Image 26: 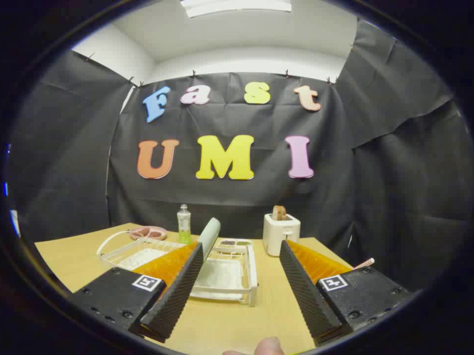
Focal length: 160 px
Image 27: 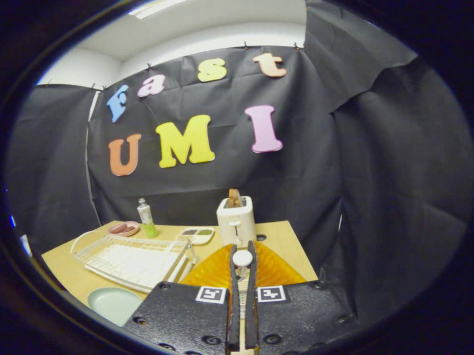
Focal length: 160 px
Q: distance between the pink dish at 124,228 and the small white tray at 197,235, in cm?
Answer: ~47.6 cm
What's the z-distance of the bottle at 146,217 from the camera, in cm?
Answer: ~61.3 cm
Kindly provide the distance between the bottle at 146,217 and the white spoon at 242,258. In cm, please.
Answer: ~67.2 cm
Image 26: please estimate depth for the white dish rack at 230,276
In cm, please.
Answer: ~36.7 cm
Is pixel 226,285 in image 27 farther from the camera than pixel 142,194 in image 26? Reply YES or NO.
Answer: NO
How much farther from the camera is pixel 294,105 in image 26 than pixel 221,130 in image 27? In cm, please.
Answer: 13.5 cm
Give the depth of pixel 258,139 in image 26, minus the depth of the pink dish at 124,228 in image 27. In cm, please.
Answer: 27.2 cm
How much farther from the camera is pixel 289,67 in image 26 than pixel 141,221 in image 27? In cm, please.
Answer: 17.5 cm
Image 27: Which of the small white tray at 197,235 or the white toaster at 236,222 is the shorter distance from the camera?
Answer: the white toaster
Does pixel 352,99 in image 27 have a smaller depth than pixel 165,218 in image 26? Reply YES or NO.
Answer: YES
